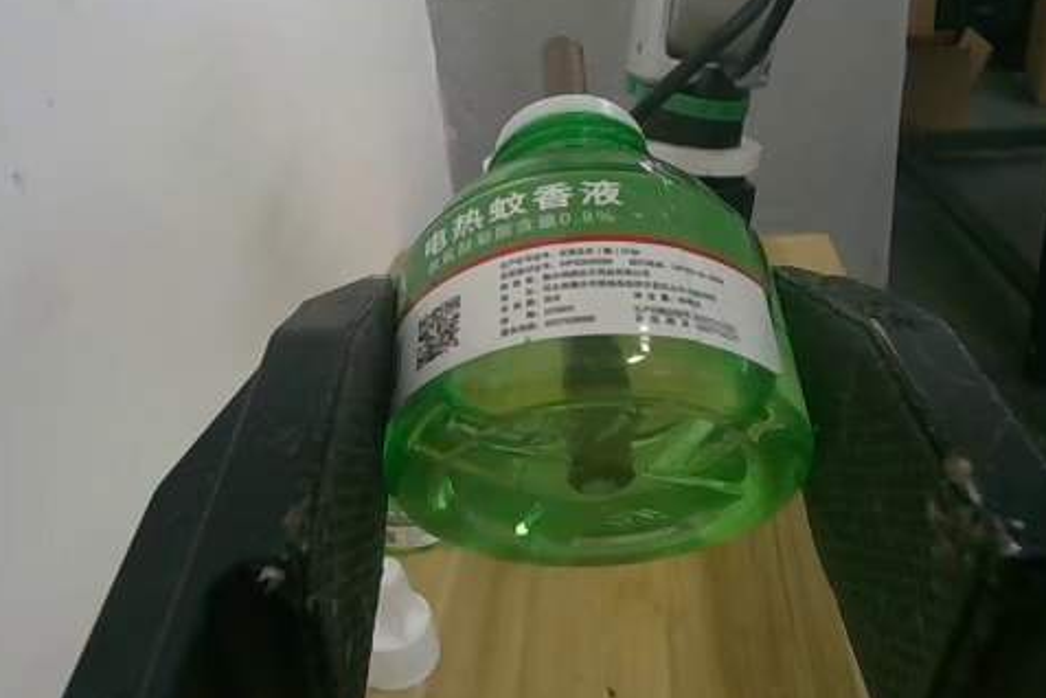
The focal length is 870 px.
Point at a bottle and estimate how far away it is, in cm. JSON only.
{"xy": [597, 407], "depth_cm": 7.2}
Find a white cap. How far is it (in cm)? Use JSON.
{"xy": [564, 104], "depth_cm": 11.1}
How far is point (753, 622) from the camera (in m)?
0.298
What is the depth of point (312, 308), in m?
0.085
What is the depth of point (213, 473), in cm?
6.4
